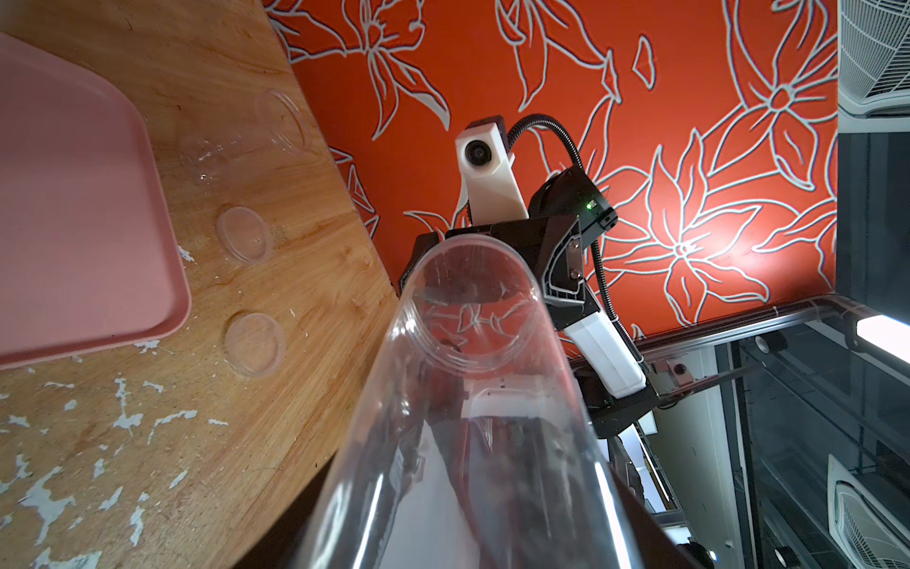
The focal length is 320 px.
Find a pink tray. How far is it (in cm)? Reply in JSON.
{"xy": [93, 279], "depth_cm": 23.9}
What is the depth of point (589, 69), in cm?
61.5
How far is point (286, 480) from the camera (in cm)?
34.2
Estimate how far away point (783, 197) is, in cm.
65.7
